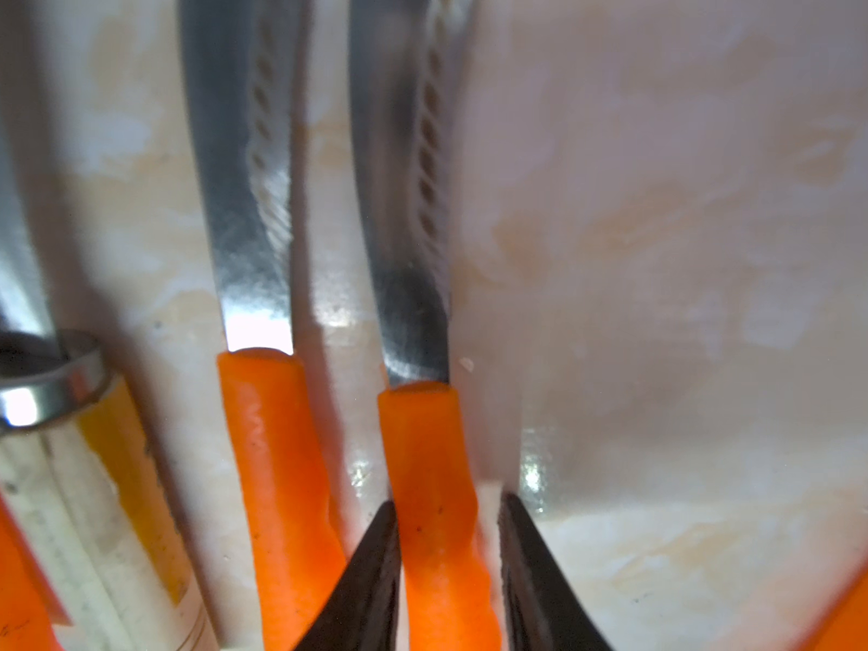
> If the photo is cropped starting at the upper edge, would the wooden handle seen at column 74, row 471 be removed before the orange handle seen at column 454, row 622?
yes
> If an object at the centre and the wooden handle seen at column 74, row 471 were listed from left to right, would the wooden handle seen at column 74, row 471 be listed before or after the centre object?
before
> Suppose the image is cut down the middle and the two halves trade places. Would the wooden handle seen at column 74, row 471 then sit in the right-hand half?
yes
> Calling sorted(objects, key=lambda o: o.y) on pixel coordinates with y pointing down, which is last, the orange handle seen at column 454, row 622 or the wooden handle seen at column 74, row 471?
the orange handle
